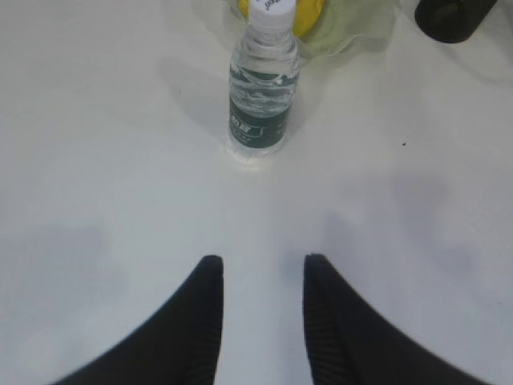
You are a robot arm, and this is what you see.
[request] which way in the cam pic up or down so the jaws face the bottle at 264,64
Answer in a sentence.
[reply] Move up in the image.
[request] Along the tool's pointing axis, how far past the tip is the bottle at 264,64 (mm)? Answer in a sentence.
[reply] It's 204 millimetres.
